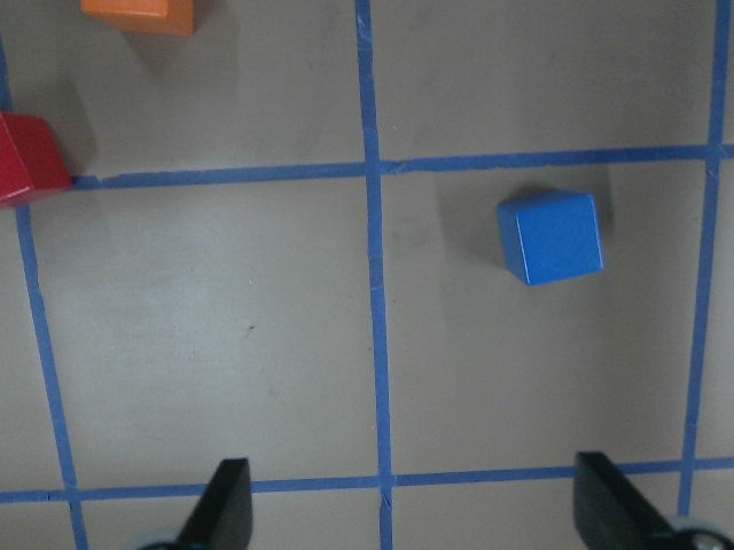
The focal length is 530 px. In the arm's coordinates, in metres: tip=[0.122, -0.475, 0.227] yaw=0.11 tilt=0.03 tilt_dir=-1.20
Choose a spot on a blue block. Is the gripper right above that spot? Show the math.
Blue block: at (548, 229)
Where the gripper would land: (384, 310)
Error right in the image ≈ 0.100 m
Error up in the image ≈ 0.059 m
Image right, in the arm's axes = (cos(yaw), sin(yaw)) = (cos(0.11), sin(0.11)) = (0.994, 0.110)
Image up, in the arm's axes = (-sin(yaw), cos(yaw)) = (-0.110, 0.994)
Move = error right × image right + error up × image up = 0.100 × (0.994, 0.110) + 0.059 × (-0.110, 0.994) = (0.093, 0.070) m
New position = tip + move = (0.122, -0.475) + (0.093, 0.070) = (0.215, -0.405) m
Length of the move = √(0.093² + 0.070²) = 0.116 m
Lined up (within 0.02 m)? 0.116 ≥ 0.02, so no
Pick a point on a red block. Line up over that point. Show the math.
Red block: at (34, 172)
Where the gripper would land: (384, 310)
Error right in the image ≈ -0.214 m
Error up in the image ≈ 0.102 m
Image right, in the arm's axes = (cos(yaw), sin(yaw)) = (cos(0.11), sin(0.11)) = (0.994, 0.110)
Image up, in the arm's axes = (-sin(yaw), cos(yaw)) = (-0.110, 0.994)
Move = error right × image right + error up × image up = -0.214 × (0.994, 0.110) + 0.102 × (-0.110, 0.994) = (-0.224, 0.078) m
New position = tip + move = (0.122, -0.475) + (-0.224, 0.078) = (-0.102, -0.397) m
Length of the move = √((-0.224)² + 0.078²) = 0.237 m
Lined up before the move (within 0.02 m)? 0.237 ≥ 0.02, so no
